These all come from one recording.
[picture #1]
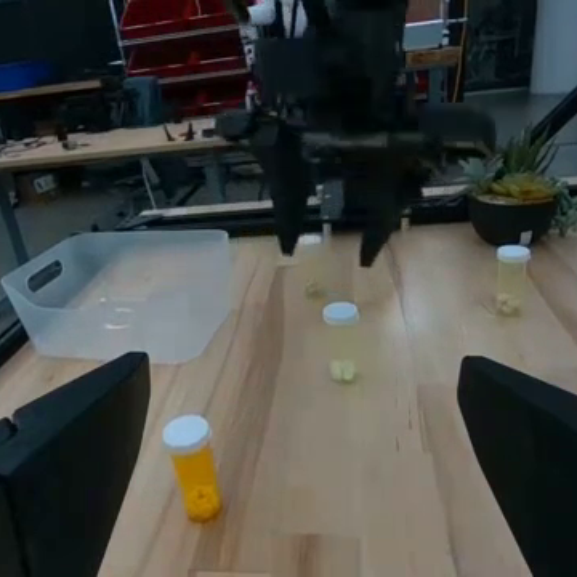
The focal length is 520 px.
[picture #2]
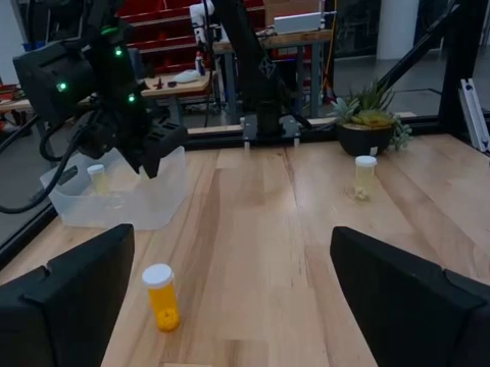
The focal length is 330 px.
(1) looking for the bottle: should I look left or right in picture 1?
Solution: left
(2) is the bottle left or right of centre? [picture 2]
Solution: left
